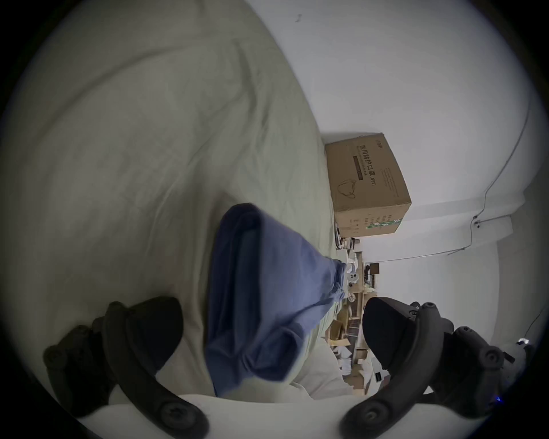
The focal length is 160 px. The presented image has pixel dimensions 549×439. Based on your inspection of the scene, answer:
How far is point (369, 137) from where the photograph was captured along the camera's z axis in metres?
0.991

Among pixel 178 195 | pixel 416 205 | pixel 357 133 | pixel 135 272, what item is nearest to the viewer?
pixel 135 272

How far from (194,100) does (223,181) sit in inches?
3.04

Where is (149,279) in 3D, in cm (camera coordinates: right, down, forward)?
(-6.8, 3.2, 6.7)

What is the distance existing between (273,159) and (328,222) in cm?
51.1

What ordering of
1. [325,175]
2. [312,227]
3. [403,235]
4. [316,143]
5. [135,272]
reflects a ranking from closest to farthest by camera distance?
1. [135,272]
2. [312,227]
3. [316,143]
4. [325,175]
5. [403,235]

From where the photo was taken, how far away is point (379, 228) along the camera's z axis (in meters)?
1.062

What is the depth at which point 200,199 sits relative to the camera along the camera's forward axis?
4.24 inches

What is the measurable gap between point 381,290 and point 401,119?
2.907m

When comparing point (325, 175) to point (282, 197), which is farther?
point (325, 175)

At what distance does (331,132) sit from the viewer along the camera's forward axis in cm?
103.7

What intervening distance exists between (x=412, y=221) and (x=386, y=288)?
1.342m

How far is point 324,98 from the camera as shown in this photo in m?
0.794

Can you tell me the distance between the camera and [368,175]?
0.894 meters

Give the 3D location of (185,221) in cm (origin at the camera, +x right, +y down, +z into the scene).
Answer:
(-5.8, 0.1, 9.5)

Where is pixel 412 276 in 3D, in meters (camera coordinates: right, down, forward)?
(2.652, 1.079, 2.258)

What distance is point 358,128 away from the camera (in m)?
0.962

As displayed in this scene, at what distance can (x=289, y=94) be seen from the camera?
400 mm

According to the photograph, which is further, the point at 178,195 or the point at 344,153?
the point at 344,153

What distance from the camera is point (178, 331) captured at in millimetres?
67

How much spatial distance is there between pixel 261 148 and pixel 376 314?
8.13 inches

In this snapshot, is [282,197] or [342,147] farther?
[342,147]

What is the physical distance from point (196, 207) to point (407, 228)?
331.9 centimetres
